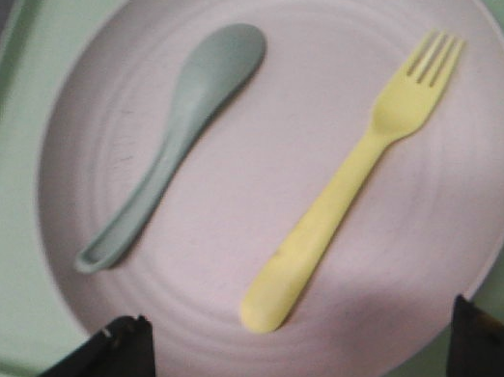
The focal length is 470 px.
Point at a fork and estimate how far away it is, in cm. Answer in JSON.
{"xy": [354, 181], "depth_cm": 22.2}
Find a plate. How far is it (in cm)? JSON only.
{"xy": [272, 353], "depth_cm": 21.3}
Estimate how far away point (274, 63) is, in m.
0.25
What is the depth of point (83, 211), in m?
0.24
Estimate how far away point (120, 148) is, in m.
0.26
